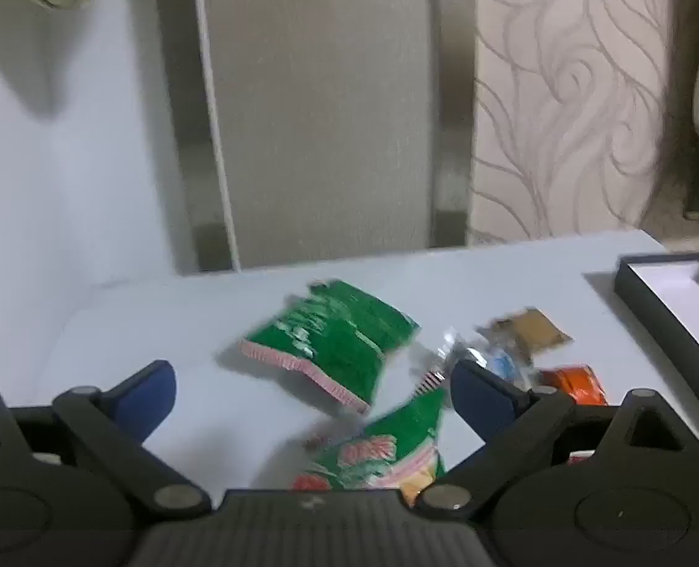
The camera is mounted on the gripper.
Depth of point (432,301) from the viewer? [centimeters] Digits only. 48.9
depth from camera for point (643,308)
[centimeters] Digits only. 43.1
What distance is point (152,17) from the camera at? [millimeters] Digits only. 480
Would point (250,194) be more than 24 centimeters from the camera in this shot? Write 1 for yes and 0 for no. 1
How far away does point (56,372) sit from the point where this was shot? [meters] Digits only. 0.388
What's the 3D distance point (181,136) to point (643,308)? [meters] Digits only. 0.587
